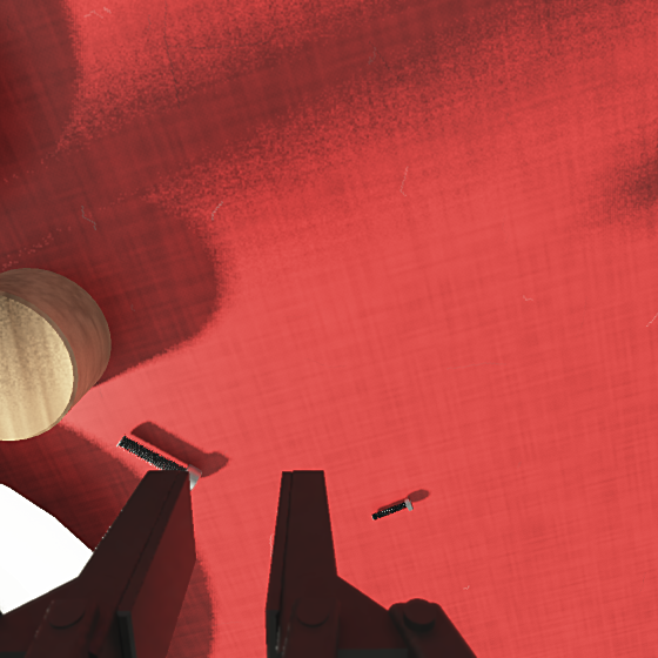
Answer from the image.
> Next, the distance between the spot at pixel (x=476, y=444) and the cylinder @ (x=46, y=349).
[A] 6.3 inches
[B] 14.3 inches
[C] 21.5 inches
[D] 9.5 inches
[A] 6.3 inches
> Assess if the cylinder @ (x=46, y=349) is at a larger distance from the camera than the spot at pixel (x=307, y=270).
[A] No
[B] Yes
[A] No
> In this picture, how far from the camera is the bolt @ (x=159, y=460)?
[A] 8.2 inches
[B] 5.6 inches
[A] 8.2 inches
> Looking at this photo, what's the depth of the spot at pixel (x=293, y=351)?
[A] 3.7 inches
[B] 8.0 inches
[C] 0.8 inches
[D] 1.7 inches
[B] 8.0 inches
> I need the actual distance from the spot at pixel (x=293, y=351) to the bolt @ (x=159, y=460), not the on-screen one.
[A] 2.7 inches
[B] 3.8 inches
[A] 2.7 inches
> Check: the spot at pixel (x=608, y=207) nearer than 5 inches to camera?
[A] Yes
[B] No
[B] No
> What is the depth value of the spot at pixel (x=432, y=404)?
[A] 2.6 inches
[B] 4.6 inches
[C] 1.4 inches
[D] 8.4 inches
[D] 8.4 inches
